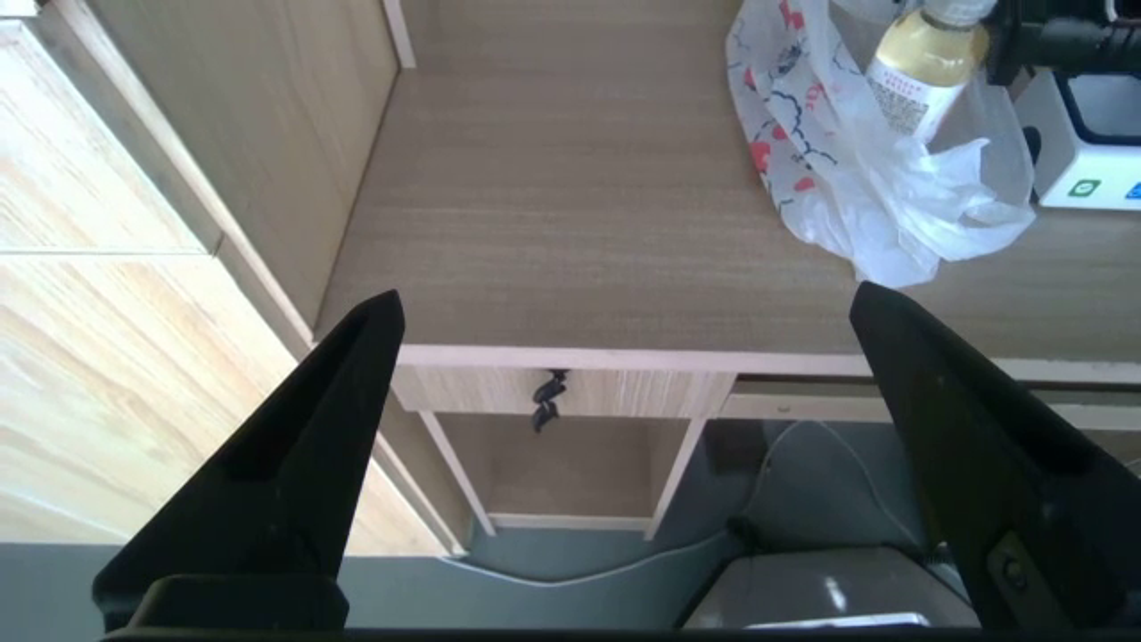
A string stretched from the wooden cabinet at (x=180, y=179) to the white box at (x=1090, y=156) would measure 630 millimeters.
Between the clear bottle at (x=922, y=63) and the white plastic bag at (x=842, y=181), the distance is 87 millimeters.
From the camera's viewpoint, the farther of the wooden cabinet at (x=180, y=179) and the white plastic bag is the white plastic bag.
